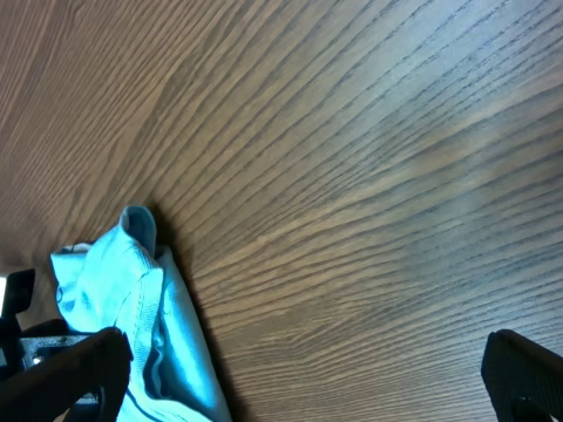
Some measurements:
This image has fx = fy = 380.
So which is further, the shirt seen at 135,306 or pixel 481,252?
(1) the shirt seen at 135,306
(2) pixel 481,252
(1) the shirt seen at 135,306
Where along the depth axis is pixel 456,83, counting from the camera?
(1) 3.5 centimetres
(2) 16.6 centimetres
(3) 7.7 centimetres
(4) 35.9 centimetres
(2) 16.6 centimetres
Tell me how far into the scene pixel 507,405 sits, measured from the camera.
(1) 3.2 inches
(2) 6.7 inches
(1) 3.2 inches
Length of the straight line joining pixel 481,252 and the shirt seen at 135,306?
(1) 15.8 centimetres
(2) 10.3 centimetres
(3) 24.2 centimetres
(3) 24.2 centimetres
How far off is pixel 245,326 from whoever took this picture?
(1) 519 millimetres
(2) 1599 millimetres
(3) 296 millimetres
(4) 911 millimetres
(3) 296 millimetres
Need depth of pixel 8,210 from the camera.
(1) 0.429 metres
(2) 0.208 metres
(1) 0.429 metres
